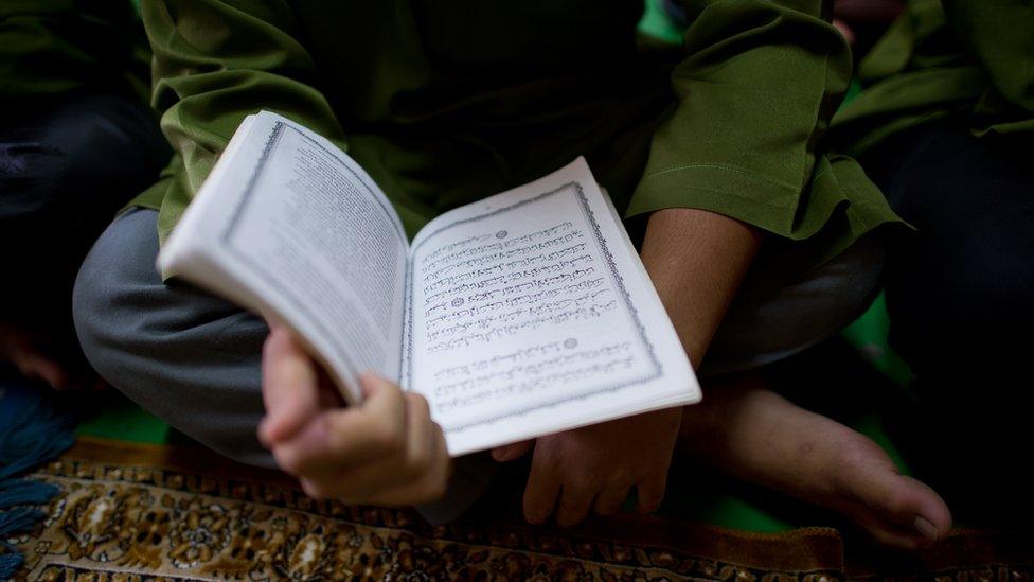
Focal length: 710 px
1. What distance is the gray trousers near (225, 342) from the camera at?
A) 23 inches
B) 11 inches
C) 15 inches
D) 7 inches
C
